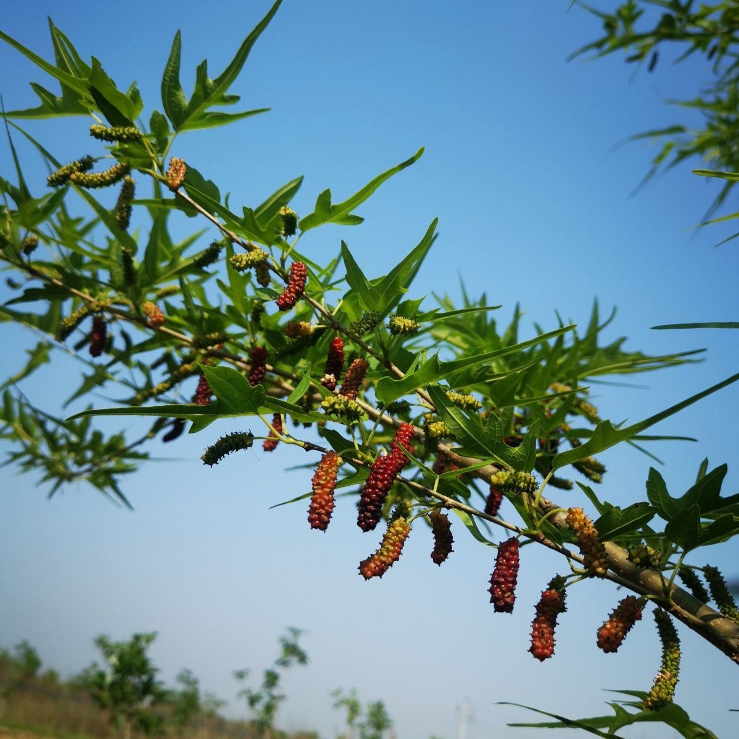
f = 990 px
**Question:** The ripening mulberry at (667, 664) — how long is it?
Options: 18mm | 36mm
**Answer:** 36mm

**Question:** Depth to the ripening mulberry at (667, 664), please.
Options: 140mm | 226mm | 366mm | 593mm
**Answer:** 366mm

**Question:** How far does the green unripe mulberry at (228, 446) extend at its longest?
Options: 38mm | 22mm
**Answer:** 22mm

